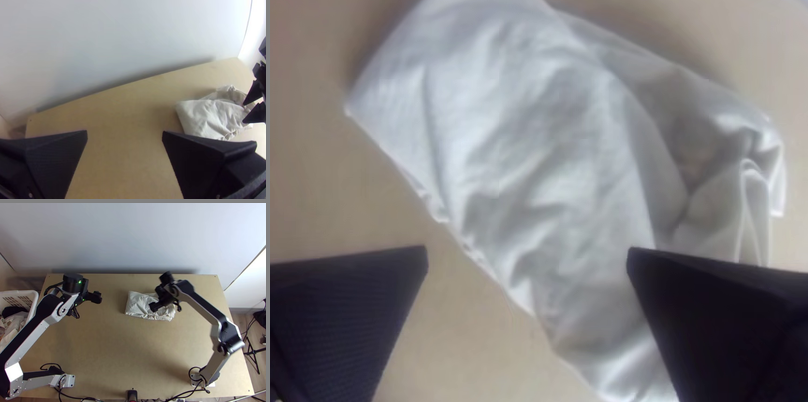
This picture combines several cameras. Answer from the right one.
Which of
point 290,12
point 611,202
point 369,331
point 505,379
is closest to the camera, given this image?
point 369,331

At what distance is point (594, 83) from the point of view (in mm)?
144

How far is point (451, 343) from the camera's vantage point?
21.1 cm

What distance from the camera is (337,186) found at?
21.9 centimetres

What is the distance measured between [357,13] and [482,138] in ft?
0.666

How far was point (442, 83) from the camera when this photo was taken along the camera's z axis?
157 millimetres

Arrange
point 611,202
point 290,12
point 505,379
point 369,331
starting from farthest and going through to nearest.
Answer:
point 290,12, point 505,379, point 611,202, point 369,331

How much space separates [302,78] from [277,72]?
5.2cm

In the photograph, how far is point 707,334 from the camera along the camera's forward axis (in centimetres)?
6.3

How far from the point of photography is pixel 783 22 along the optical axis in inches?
7.41

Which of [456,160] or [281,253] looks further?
[281,253]

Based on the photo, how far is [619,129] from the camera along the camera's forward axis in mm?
147

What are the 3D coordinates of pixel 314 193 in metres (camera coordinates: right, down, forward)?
(-0.188, -0.002, 0.222)

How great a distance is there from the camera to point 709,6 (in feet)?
0.642

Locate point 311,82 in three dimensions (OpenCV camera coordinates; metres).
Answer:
(-0.208, -0.104, 0.225)

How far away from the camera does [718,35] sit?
0.641 ft

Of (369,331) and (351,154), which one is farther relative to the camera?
(351,154)

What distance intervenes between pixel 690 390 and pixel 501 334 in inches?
6.28

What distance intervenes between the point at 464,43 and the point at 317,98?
16.9 cm

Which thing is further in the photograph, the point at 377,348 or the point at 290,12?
the point at 290,12

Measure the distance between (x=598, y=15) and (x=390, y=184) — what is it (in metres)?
0.197

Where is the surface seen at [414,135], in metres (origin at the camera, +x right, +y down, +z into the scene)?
(-0.071, -0.037, 0.171)

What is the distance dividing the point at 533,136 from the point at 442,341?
0.530 feet
